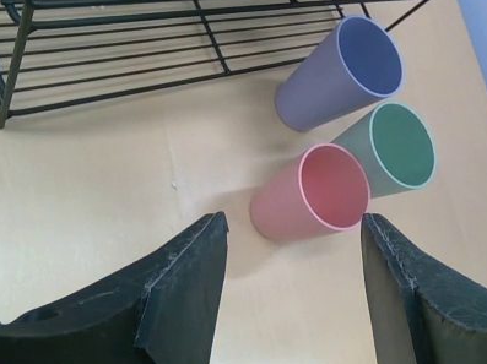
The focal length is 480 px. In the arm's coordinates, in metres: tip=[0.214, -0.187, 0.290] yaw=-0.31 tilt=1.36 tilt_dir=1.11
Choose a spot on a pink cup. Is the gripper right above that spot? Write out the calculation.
Pink cup: pixel (282, 215)
Where the gripper would land: (85, 317)
Error right in the picture: about 0.133 m
Error up in the picture: about 0.090 m
Picture right, in the arm's axes = (cos(yaw), sin(yaw)) = (cos(-0.31), sin(-0.31)) = (0.952, -0.305)
Picture up, in the arm's axes = (-sin(yaw), cos(yaw)) = (0.305, 0.952)
Move = error right * picture right + error up * picture up = 0.133 * (0.952, -0.305) + 0.090 * (0.305, 0.952) = (0.154, 0.045) m
Goal = tip + move = (0.214, -0.187) + (0.154, 0.045) = (0.368, -0.142) m
Distance to move = sqrt(0.154^2 + 0.045^2) = 0.160 m
Lined up (within 0.02 m)? 0.160 >= 0.02, so no
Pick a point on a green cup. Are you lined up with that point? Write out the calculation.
Green cup: pixel (391, 144)
Where the gripper would land: (85, 317)
Error right in the picture: about 0.245 m
Error up in the picture: about 0.180 m
Picture right, in the arm's axes = (cos(yaw), sin(yaw)) = (cos(-0.31), sin(-0.31)) = (0.952, -0.305)
Picture up, in the arm's axes = (-sin(yaw), cos(yaw)) = (0.305, 0.952)
Move = error right * picture right + error up * picture up = 0.245 * (0.952, -0.305) + 0.180 * (0.305, 0.952) = (0.288, 0.097) m
Goal = tip + move = (0.214, -0.187) + (0.288, 0.097) = (0.502, -0.090) m
Distance to move = sqrt(0.288^2 + 0.097^2) = 0.304 m
Lined up (within 0.02 m)? 0.304 >= 0.02, so no
